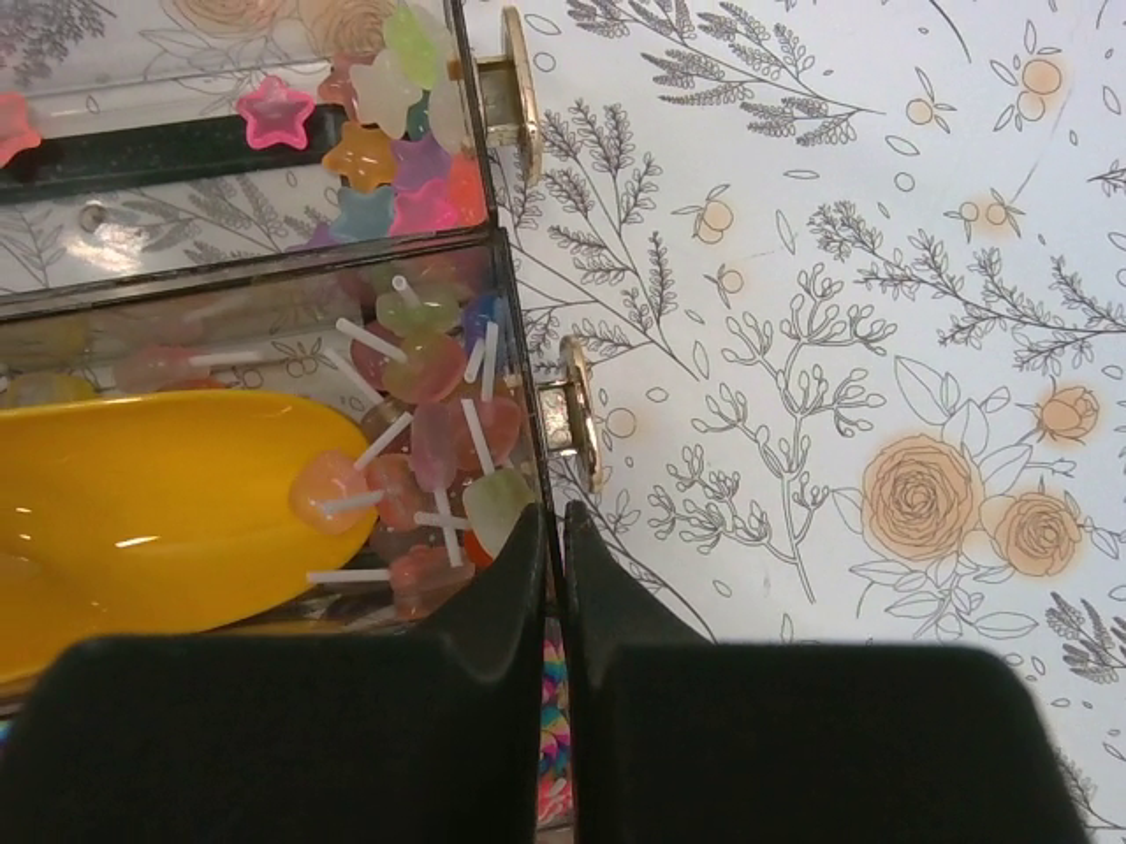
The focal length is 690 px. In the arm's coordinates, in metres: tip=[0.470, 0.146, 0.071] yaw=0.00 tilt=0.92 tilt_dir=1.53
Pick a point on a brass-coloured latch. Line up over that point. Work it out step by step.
Brass-coloured latch: pixel (569, 422)
Spot straight below the gripper: (548, 502)
Offset right in the picture ≈ 0.003 m
Offset up in the picture ≈ 0.021 m
Picture right, in the arm's axes = (cos(yaw), sin(yaw)) = (cos(0.00), sin(0.00)) = (1.000, 0.000)
Picture up, in the arm's axes = (-sin(yaw), cos(yaw)) = (0.000, 1.000)
Move = offset right * picture right + offset up * picture up = 0.003 * (1.000, 0.000) + 0.021 * (0.000, 1.000) = (0.003, 0.021) m
Goal = tip + move = (0.470, 0.146) + (0.003, 0.021) = (0.473, 0.167) m
Length of the move = sqrt(0.003^2 + 0.021^2) = 0.021 m
Lined up to begin with (within 0.02 m)? 0.021 >= 0.02, so no
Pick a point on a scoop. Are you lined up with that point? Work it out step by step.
Scoop: pixel (146, 519)
Spot straight below the gripper: (548, 502)
Offset right in the picture ≈ -0.098 m
Offset up in the picture ≈ -0.002 m
Picture right, in the arm's axes = (cos(yaw), sin(yaw)) = (cos(0.00), sin(0.00)) = (1.000, 0.000)
Picture up, in the arm's axes = (-sin(yaw), cos(yaw)) = (0.000, 1.000)
Move = offset right * picture right + offset up * picture up = -0.098 * (1.000, 0.000) + (-0.002) * (0.000, 1.000) = (-0.098, -0.002) m
Goal = tip + move = (0.470, 0.146) + (-0.098, -0.002) = (0.372, 0.144) m
Length of the move = sqrt((-0.098)^2 + (-0.002)^2) = 0.098 m
Lined up (within 0.02 m)? 0.098 >= 0.02, so no
